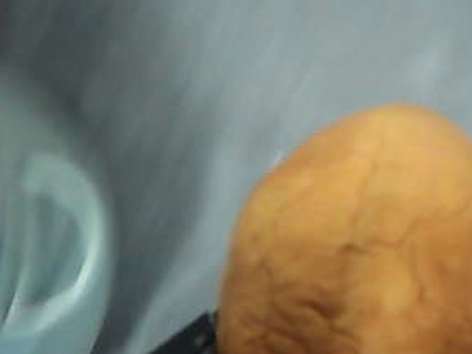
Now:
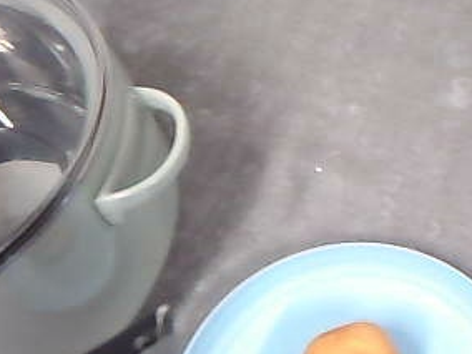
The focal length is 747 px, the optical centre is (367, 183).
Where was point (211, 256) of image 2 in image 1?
[161, 275]
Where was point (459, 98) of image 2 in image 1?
[437, 65]
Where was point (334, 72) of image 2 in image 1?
[288, 28]
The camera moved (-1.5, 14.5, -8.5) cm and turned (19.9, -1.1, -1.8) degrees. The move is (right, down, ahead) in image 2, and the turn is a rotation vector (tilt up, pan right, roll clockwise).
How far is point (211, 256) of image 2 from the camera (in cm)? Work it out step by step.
Match in image 1: (161, 275)
Lens distortion: small
Corrected for the turn = (161, 275) rotated by (-19.9, 1.1, 1.8) degrees = (147, 553)
Disparity in y = 553 − 256 = 297 px
Pixels from centre = 553 − 183 = 370 px
Depth = (focal length × move down − pixels from centre × move ahead) ÷ disparity = (747 × 14.5 − 370 × (-8.5)) ÷ 297 = (10831.5 − (-3145)) ÷ 297 = 13976.5 ÷ 297 = 47.1 cm
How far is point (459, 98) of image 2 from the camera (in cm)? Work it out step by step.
Match in image 1: (437, 65)
Lens distortion: small
Corrected for the turn = (437, 65) rotated by (-19.9, 1.1, 1.8) degrees = (452, 330)
Disparity in y = 330 − 98 = 232 px
Pixels from centre = 330 − 183 = 147 px
Depth = (focal length × move down − pixels from centre × move ahead) ÷ disparity = (747 × 14.5 − 147 × (-8.5)) ÷ 232 = (10831.5 − (-1249.5)) ÷ 232 = 12081 ÷ 232 = 52.1 cm
